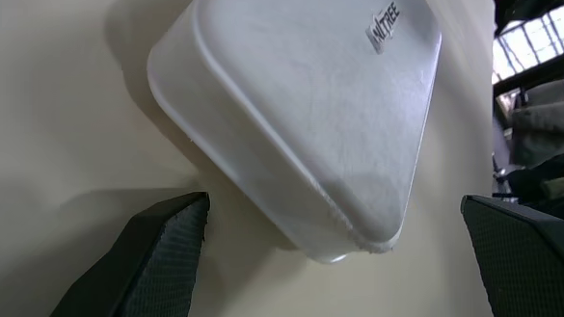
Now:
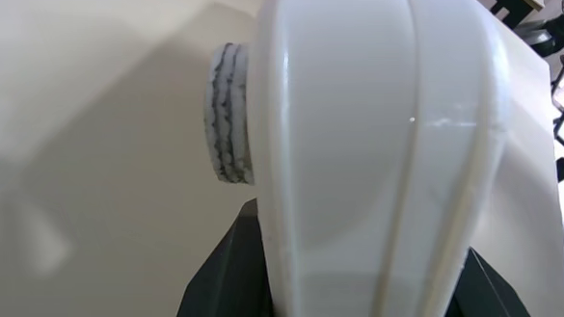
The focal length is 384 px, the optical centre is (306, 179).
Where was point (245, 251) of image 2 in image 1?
on the gripper
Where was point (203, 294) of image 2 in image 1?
on the gripper
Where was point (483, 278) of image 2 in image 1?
on the gripper
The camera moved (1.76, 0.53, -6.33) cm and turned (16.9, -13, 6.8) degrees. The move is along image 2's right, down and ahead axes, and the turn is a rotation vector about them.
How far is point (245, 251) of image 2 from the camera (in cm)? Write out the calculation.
Same point in image 1: it moves with the camera, so can't triangulate
Estimated depth ≈ 6.9 cm
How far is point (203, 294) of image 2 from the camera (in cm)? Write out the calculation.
Same point in image 1: it moves with the camera, so can't triangulate
Estimated depth ≈ 6.2 cm
